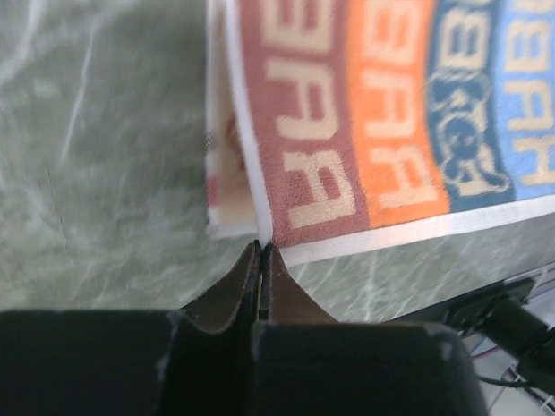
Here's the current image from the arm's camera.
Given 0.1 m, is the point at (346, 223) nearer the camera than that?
nope
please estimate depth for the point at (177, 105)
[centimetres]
roughly 16.7 cm
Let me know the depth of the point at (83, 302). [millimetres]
roughly 191 mm
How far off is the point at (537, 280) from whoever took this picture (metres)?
roughly 0.535 m
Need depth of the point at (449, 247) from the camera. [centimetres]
roughly 36.1 cm
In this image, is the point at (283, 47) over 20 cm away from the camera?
nope
